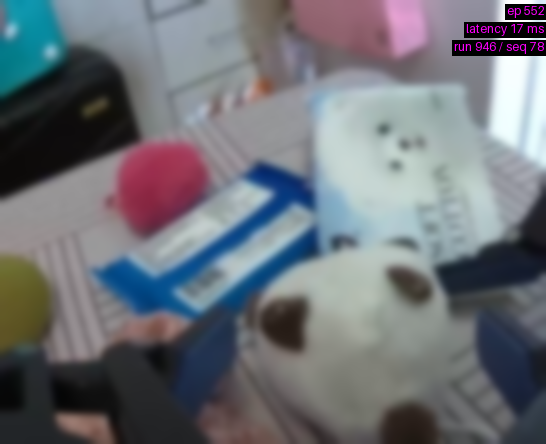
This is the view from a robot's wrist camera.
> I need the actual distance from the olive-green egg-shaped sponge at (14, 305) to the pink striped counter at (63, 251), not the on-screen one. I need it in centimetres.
That's roughly 7.4 centimetres.
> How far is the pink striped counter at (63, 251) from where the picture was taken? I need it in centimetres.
Maybe 31.9 centimetres.
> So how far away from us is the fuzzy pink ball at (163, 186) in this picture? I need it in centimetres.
30.9 centimetres.
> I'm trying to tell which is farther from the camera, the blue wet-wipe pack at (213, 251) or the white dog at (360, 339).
The blue wet-wipe pack, I'd say.
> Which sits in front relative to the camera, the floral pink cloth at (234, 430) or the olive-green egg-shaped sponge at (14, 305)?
The floral pink cloth is closer.
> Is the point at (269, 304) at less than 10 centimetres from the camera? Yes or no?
no
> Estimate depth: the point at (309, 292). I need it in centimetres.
I'd estimate 17.9 centimetres.
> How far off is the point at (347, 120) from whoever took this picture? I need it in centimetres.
Roughly 29.7 centimetres from the viewpoint.
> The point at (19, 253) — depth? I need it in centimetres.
I'd say 32.3 centimetres.
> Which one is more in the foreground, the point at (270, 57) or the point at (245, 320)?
It's the point at (245, 320).
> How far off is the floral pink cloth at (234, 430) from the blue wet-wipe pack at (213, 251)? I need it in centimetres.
They're about 12.0 centimetres apart.
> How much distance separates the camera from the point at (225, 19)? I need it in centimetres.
It's roughly 119.6 centimetres from the lens.
